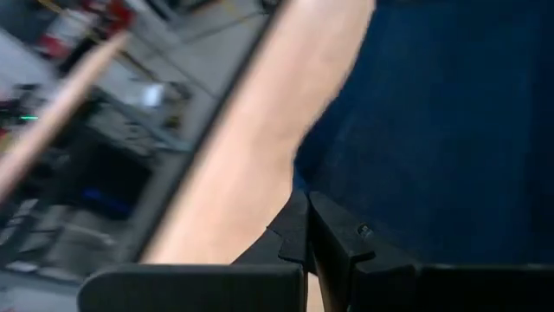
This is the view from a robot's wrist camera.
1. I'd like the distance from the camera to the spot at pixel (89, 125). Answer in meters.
2.30 meters
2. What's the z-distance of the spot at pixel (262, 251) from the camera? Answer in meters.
0.06 meters
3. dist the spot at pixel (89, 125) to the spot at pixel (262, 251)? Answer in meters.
2.75 meters
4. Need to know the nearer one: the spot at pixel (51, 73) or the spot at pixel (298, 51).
the spot at pixel (298, 51)
